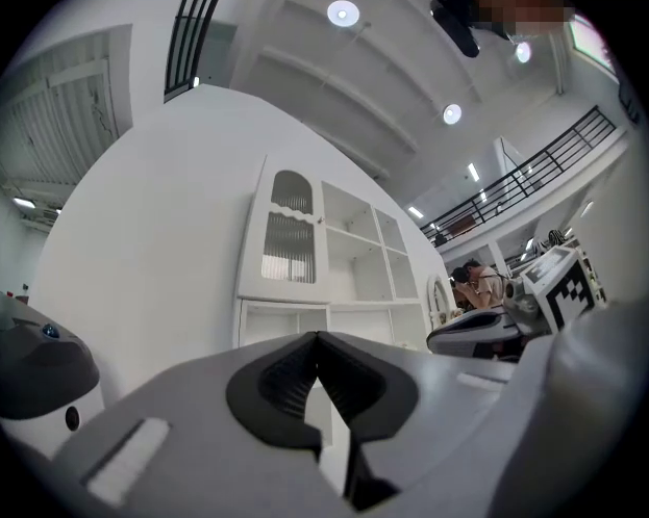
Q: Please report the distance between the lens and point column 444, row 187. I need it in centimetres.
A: I'd say 467.8 centimetres.
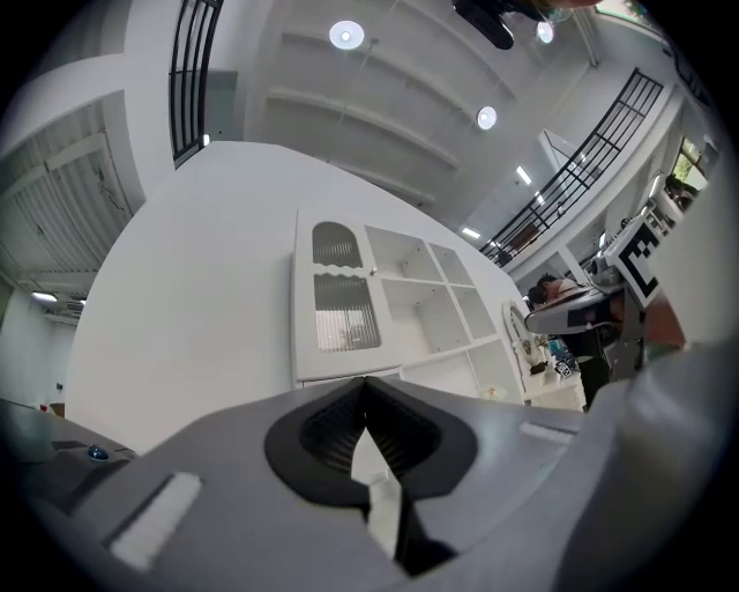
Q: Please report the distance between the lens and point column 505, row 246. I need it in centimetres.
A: I'd say 405.7 centimetres.
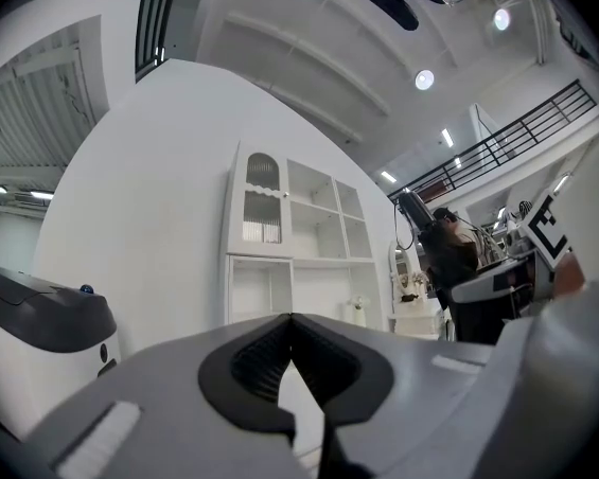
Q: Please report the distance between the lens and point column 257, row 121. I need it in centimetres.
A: I'd say 130.9 centimetres.
